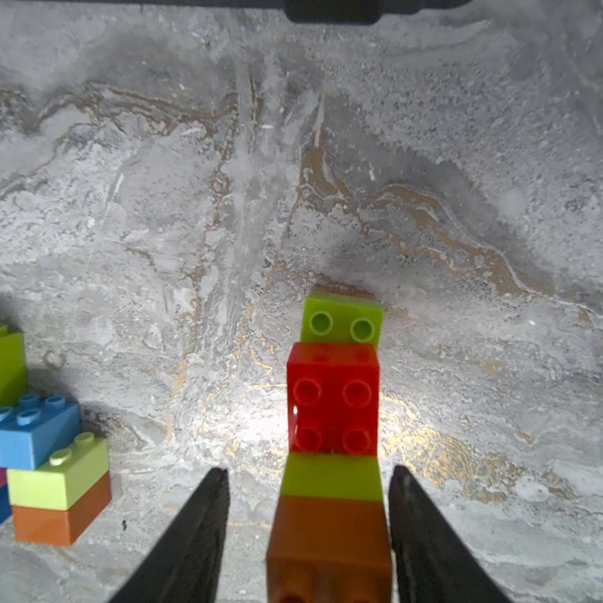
To get the lime green brick seen at (52, 486) closer to the gripper, should someone slide it left or right in the camera image? right
Would turning the camera left reduce the error in centring the lime green brick seen at (52, 486)? yes
If an ultrasonic sensor beside the lens pinged both, which echo would return last: the lime green brick seen at (52, 486) or the orange brick seen at (330, 556)? the lime green brick
